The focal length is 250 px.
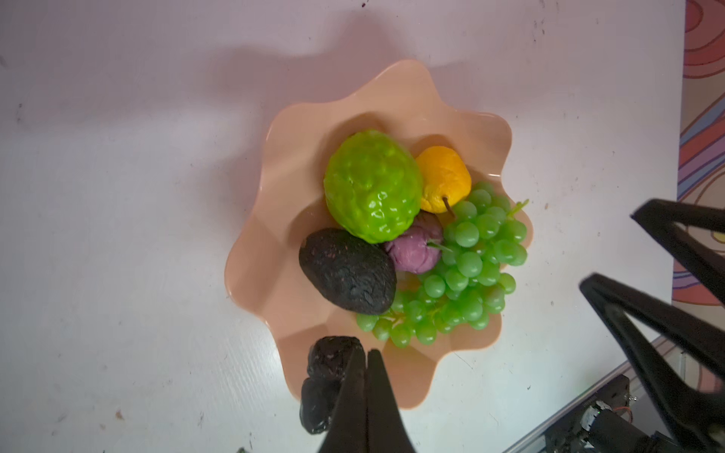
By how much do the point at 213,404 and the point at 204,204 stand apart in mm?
167

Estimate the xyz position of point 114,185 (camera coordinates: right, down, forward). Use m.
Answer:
(-0.180, -0.025, 0.182)

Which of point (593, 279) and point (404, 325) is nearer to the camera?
point (593, 279)

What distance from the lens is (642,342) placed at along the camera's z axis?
4.85 inches

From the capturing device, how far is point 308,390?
12.1cm

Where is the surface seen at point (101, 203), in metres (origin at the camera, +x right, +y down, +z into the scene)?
(-0.188, -0.013, 0.181)

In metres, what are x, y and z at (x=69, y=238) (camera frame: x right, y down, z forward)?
(-0.207, 0.010, 0.178)

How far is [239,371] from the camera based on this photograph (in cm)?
23.0

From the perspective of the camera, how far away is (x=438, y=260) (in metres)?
0.225

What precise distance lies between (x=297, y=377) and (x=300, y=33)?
252mm

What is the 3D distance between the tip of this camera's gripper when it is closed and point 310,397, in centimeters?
4.3

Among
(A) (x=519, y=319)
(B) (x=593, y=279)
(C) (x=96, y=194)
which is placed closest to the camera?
(B) (x=593, y=279)

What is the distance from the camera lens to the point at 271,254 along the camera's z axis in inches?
7.29

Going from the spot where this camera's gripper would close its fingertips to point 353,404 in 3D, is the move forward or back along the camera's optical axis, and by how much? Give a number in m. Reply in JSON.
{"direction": "back", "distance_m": 0.026}

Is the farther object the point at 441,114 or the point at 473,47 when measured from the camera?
the point at 473,47

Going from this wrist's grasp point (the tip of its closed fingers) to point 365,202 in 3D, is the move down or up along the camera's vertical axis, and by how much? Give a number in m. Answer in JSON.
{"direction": "up", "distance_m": 0.063}

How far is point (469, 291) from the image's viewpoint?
0.725ft

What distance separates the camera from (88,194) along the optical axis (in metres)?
0.178

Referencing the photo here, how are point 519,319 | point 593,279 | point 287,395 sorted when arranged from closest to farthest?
point 593,279 → point 287,395 → point 519,319

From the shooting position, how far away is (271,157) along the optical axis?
0.160 meters

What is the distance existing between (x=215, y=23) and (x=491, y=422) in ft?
1.723

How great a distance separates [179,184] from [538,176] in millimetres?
386

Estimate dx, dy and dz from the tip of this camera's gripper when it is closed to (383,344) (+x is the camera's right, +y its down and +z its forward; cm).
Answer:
(2.0, 5.6, 14.6)

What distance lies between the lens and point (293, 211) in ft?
0.633

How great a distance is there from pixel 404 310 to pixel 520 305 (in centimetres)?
21.1

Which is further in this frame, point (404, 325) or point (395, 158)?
point (404, 325)

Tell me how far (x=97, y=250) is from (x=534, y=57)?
45.2cm
